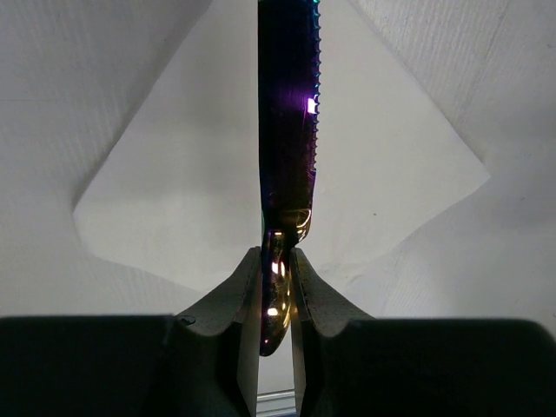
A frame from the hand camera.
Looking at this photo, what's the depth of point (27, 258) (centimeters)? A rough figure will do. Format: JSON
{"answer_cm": 21}

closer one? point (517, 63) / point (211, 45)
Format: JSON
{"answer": "point (211, 45)"}

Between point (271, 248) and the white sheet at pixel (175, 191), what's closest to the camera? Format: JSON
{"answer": "point (271, 248)"}

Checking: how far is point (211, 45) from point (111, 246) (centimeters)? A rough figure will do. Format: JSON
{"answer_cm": 14}

